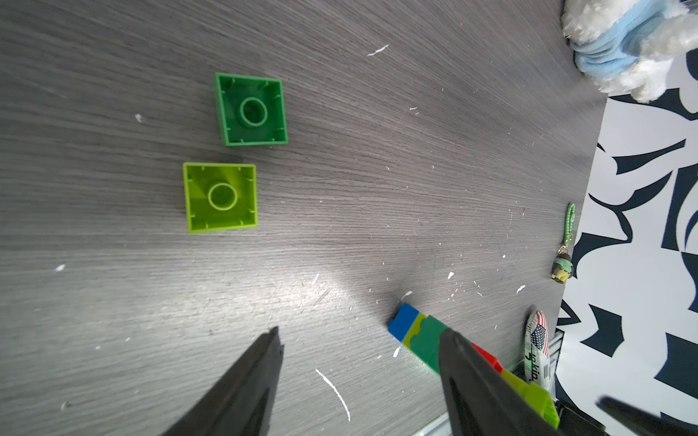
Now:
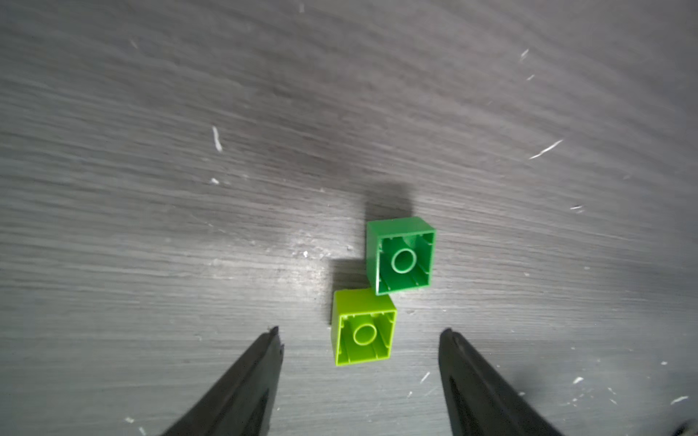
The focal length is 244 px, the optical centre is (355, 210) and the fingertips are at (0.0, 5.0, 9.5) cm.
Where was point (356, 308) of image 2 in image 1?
[206, 162]
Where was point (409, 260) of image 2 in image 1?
[260, 113]
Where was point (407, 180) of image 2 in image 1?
[252, 49]
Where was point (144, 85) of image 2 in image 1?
out of view
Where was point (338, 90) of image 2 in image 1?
out of view
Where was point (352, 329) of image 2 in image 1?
[205, 189]
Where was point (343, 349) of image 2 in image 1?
[196, 212]
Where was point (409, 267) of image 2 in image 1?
[261, 121]
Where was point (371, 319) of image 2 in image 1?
[227, 176]
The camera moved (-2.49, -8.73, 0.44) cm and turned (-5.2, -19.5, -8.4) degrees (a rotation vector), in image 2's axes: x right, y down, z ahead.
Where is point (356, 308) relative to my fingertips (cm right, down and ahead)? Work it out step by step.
Match in image 1: (206, 162)
Lens distortion: small
Without the rotation = (206, 162) rotated by (5.2, 19.5, 8.4) degrees = (310, 132)
Parallax in y = 132 - 308 = -176 px
Pixels from centre = 132 - 210 = -78 px
Depth = (focal length * move down - pixels from centre * move ahead) / parallax = (244 * (-8.73) - (-78) * 0.44) / (-176) = (-2130.12 - (-34.32)) / (-176) = -2095.8 / (-176) = 11.9 cm
Right of the camera ≈ 0.1 cm
Down from the camera ≈ 4.5 cm
From the fingertips = (right, down, depth) - fingertips = (0.1, 4.5, 11.9) - (0.0, 5.0, 9.5) = (0.1, -0.5, 2.4) cm
Between the fingers? no
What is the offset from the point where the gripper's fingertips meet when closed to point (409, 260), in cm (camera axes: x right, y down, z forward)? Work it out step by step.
Match in image 1: (260, 113)
Lens distortion: small
Without the rotation = (260, 113) rotated by (5.2, 19.5, 8.4) degrees = (361, 86)
Parallax in y = 86 - 260 = -174 px
Pixels from centre = 86 - 210 = -124 px
Depth = (focal length * move down - pixels from centre * move ahead) / parallax = (244 * (-8.73) - (-124) * 0.44) / (-174) = (-2130.12 - (-54.56)) / (-174) = -2075.56 / (-174) = 11.9 cm
Right of the camera ≈ 2.7 cm
Down from the camera ≈ 2.3 cm
From the fingertips = (right, down, depth) - fingertips = (2.7, 2.3, 11.9) - (0.0, 5.0, 9.5) = (2.7, -2.7, 2.4) cm
Between the fingers? no
